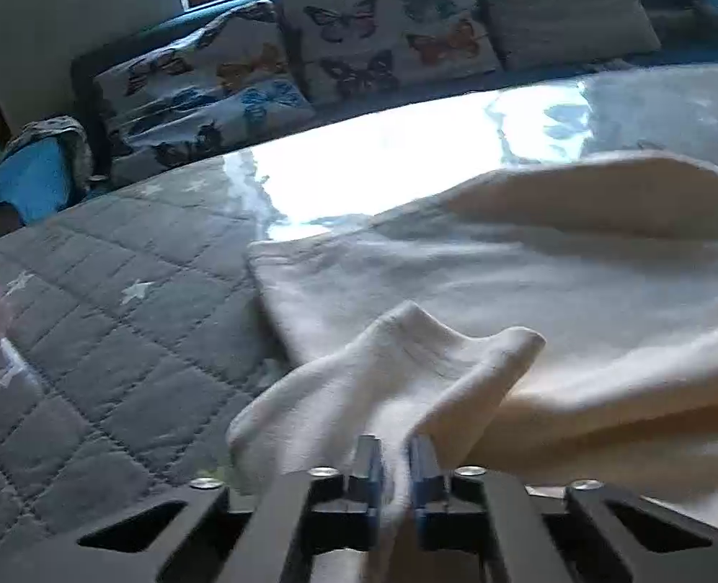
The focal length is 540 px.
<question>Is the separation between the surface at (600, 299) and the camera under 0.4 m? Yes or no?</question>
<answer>yes</answer>
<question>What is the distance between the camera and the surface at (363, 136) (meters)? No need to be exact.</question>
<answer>0.43 m</answer>
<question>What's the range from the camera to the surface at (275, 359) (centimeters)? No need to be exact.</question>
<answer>24 cm</answer>
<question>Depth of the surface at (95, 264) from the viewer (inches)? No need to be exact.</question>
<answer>14 in</answer>
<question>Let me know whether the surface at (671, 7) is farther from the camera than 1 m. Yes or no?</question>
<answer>yes</answer>
